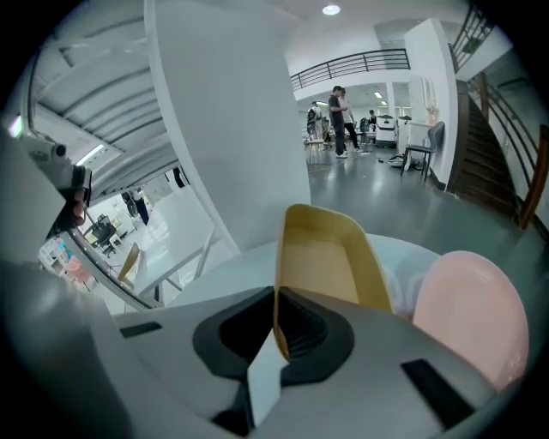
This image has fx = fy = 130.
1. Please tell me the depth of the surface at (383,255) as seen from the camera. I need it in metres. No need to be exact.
0.17
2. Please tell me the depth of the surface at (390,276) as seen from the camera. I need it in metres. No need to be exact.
0.14
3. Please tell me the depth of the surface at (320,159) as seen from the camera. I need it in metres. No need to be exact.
2.47
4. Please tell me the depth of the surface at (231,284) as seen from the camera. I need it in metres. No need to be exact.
0.20
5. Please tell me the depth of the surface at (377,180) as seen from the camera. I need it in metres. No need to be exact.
1.38
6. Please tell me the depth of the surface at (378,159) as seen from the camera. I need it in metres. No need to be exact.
2.01
